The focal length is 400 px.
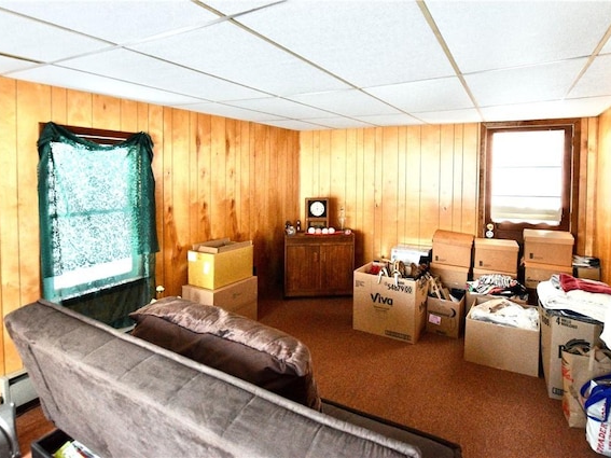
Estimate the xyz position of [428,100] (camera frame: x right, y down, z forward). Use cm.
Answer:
(93, -97, 299)

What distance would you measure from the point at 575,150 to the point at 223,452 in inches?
164

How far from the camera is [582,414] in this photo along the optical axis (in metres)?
2.26

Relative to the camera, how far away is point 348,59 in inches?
77.9

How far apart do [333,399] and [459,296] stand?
6.15 ft

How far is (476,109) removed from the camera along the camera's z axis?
337 cm

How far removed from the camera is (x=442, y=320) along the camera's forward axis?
12.0ft

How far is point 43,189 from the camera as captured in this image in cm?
256

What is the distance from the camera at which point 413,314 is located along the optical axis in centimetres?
346

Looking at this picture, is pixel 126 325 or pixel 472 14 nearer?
pixel 472 14

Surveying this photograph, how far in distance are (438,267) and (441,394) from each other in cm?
161

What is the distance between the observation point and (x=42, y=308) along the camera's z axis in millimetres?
1729

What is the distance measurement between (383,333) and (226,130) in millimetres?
2506

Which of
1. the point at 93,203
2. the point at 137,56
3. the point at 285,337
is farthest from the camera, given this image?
the point at 93,203

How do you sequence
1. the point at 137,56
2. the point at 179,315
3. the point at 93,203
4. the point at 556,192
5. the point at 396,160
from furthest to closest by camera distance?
the point at 396,160 > the point at 556,192 > the point at 93,203 > the point at 137,56 > the point at 179,315

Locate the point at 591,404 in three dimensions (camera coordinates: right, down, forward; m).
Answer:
(1.49, 0.91, 2.04)

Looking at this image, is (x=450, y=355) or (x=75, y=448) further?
(x=450, y=355)

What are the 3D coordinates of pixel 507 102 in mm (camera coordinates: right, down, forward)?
(1575, -984, 3080)

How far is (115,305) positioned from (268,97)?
6.47 feet

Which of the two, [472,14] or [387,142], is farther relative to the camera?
[387,142]

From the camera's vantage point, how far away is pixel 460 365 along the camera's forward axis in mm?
3073

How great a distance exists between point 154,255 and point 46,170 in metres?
1.07

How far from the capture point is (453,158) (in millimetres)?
4327
